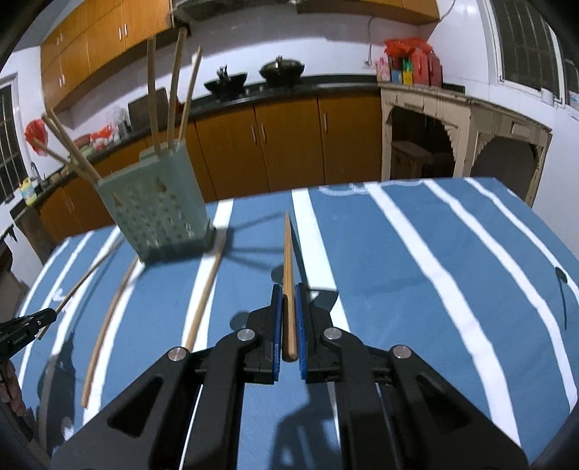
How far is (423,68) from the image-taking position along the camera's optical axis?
3.613 ft

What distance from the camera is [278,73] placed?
1.193 m

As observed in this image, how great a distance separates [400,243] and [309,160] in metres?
1.240

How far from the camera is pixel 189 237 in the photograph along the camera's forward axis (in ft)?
0.905

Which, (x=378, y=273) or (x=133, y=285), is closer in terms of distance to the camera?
(x=378, y=273)

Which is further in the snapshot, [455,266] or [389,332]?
[455,266]

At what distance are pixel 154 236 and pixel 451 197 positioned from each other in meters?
0.488

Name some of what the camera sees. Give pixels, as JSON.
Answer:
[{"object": "beige carved stand", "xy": [470, 137]}]

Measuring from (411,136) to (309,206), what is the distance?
1.312m

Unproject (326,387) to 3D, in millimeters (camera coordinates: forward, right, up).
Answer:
(143, 29, -119)

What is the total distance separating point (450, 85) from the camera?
1.132 meters

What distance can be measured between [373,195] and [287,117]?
3.523 feet

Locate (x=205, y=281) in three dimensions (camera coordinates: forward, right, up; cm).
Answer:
(24.9, -10.0, -5.6)

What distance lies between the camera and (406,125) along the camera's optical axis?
1.189m

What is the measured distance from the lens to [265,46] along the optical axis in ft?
4.269

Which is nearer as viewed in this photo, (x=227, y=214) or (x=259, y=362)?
(x=259, y=362)

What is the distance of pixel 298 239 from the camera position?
289 mm

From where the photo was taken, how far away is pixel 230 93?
4.125 feet
